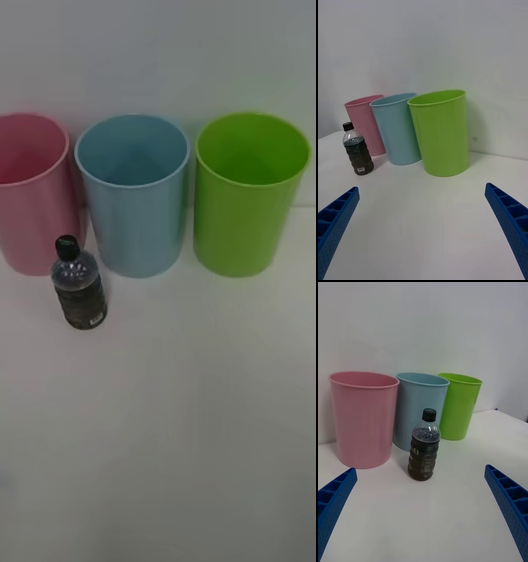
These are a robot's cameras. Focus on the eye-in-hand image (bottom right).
The estimate for the length of the pink bin at (363, 417) is 0.268 metres.
The real-world width of the pink bin at (363, 417) is close to 0.143 metres.
Of the light blue bin at (418, 406) and the pink bin at (363, 417), the one in front from the camera's view is the pink bin.
